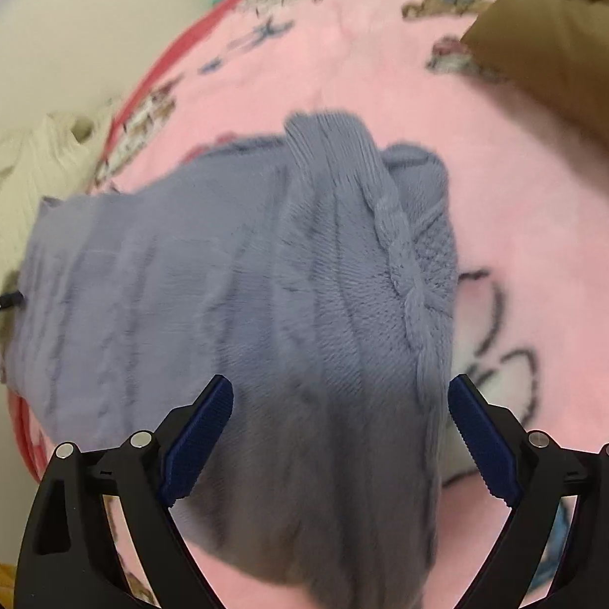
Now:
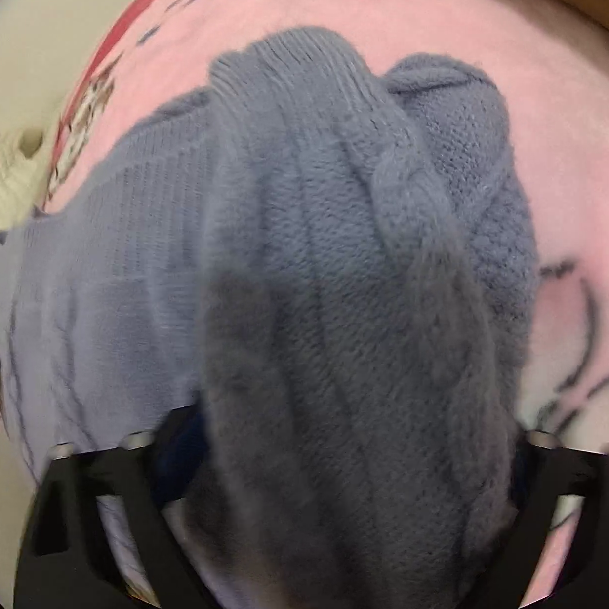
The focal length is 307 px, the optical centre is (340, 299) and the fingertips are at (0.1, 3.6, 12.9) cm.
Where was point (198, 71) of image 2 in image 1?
[255, 114]
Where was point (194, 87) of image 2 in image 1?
[257, 131]
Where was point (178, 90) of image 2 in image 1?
[239, 127]
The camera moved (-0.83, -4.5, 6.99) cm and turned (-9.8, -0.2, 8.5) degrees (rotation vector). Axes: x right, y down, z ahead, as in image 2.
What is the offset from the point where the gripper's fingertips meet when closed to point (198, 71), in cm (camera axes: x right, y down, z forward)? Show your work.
Match in image 1: (255, 114)
Lens distortion: too large to triangulate
Depth: about 18.4 cm
Right of the camera: about -12.0 cm
Down from the camera: about -19.3 cm
From the fingertips = (right, down, depth) - fingertips = (-12.0, -19.3, 18.4) - (0.1, 3.6, 12.9) = (-12.1, -22.9, 5.5) cm
Between the fingers? no
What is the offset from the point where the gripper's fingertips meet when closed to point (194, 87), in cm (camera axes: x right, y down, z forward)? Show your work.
Match in image 1: (257, 131)
Lens distortion: too large to triangulate
Depth: about 18.2 cm
Right of the camera: about -11.8 cm
Down from the camera: about -17.1 cm
From the fingertips = (right, down, depth) - fingertips = (-11.8, -17.1, 18.2) - (0.1, 3.6, 12.9) = (-11.9, -20.7, 5.3) cm
Between the fingers? no
